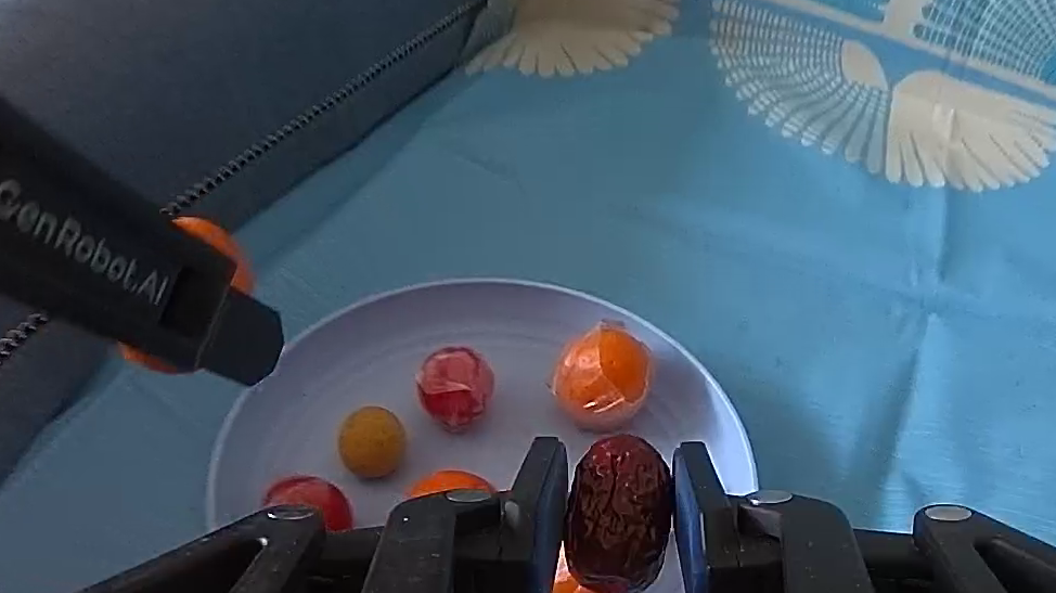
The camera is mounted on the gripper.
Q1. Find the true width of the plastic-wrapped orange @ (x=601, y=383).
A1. 4.0 centimetres

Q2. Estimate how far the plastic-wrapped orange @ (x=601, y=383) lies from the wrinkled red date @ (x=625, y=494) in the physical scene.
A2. 18.3 centimetres

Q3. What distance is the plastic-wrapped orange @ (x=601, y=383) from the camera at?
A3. 30.4 centimetres

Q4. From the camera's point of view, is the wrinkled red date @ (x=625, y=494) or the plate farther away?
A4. the plate

